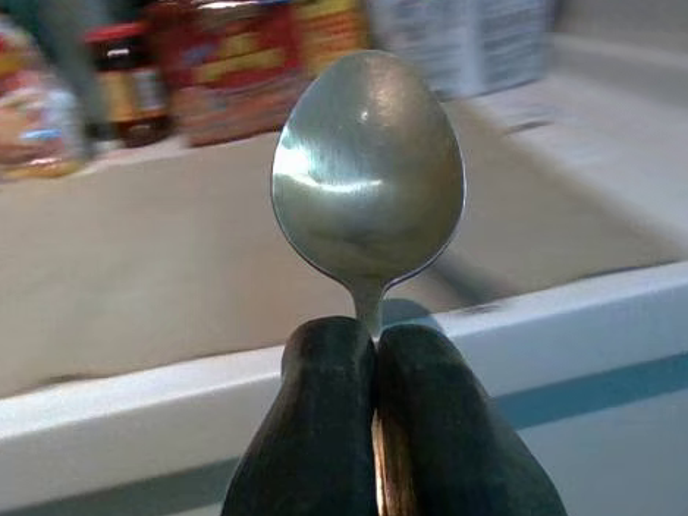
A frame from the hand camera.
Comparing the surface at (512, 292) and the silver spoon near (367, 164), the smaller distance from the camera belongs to the silver spoon near (367, 164).
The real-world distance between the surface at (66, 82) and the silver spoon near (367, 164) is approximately 19 inches.
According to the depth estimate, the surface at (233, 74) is 20 inches from the camera.
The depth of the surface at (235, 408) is 8 inches.
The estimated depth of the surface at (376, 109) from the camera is 5 inches.
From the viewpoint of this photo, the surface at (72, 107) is 21 inches away.
